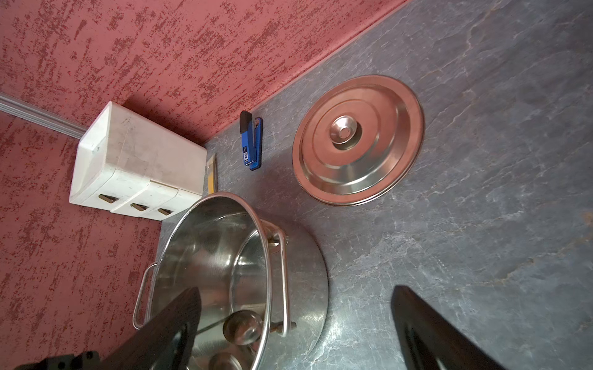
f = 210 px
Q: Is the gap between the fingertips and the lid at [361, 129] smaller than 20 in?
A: yes
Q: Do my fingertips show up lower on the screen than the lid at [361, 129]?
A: yes
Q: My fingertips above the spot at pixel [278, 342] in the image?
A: yes
